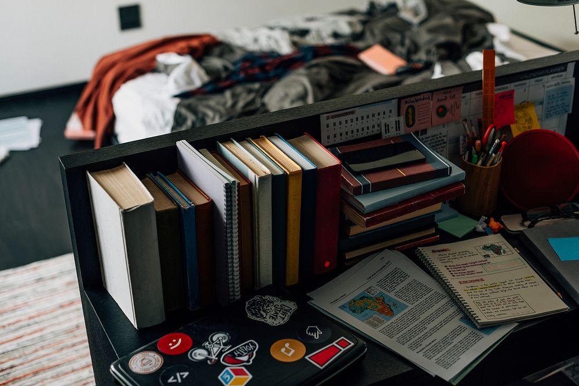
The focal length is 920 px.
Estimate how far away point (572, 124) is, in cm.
182.1
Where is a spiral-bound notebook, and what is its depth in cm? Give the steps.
Pixel: (220, 216)
Edge pixels: (188, 143), (238, 297)
Size in pixels = sqrt((238 - 188)^2 + (297 - 143)^2) = 162 px
Real size: about 24.6 cm
Distance from the camera = focal length * real size / size in pixels = 920 * 24.6 / 162 = 139.7 cm
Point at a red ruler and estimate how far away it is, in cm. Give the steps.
Pixel: (488, 88)
Edge pixels: (483, 132), (488, 49)
Size in pixels = sqrt((488 - 483)^2 + (132 - 49)^2) = 83 px
Real size: about 14.9 cm
Distance from the camera = focal length * real size / size in pixels = 920 * 14.9 / 83 = 165.2 cm
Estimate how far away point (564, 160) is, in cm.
166.4
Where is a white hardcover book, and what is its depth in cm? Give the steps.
Pixel: (128, 244)
Edge pixels: (112, 169), (145, 326)
Size in pixels = sqrt((145 - 112)^2 + (326 - 169)^2) = 160 px
Real size: about 23.6 cm
Distance from the camera = focal length * real size / size in pixels = 920 * 23.6 / 160 = 135.7 cm
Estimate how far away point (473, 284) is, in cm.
147.6
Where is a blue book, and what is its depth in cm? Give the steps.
Pixel: (305, 205)
Edge pixels: (281, 136), (312, 274)
Size in pixels = sqrt((312 - 281)^2 + (274 - 136)^2) = 141 px
Real size: about 22.6 cm
Distance from the camera = focal length * real size / size in pixels = 920 * 22.6 / 141 = 147.5 cm
